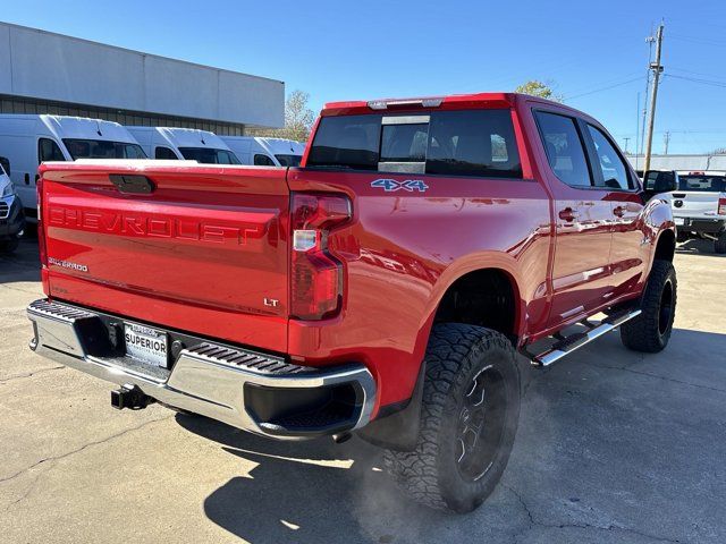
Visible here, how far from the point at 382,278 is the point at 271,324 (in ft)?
1.49

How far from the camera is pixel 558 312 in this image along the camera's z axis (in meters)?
3.84

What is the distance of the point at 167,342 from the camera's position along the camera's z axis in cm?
258

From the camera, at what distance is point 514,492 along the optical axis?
3.10 m

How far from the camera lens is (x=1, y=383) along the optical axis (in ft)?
14.1

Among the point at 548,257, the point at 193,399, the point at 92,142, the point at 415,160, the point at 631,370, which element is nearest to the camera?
the point at 193,399

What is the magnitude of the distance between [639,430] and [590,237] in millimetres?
1309

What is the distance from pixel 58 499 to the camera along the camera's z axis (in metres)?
2.88

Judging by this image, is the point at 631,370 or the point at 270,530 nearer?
the point at 270,530

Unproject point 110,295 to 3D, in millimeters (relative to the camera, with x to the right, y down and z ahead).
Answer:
(-1202, 111, 2846)

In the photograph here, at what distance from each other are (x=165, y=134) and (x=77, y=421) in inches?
522

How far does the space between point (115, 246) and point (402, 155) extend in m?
2.10

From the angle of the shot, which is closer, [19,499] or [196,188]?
[196,188]

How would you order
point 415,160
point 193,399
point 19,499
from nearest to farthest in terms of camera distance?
point 193,399
point 19,499
point 415,160

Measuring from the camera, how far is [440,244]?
254 centimetres

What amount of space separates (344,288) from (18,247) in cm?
1182

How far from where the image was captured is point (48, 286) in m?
3.20

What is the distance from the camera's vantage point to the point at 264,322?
225 centimetres

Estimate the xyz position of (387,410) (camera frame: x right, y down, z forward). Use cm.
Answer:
(10, 55, 238)

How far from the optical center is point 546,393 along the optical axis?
14.9ft

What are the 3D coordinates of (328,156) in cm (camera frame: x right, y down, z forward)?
(-26, -85, 444)

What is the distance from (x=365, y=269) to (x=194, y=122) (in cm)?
2653

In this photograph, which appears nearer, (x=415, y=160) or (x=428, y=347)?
(x=428, y=347)
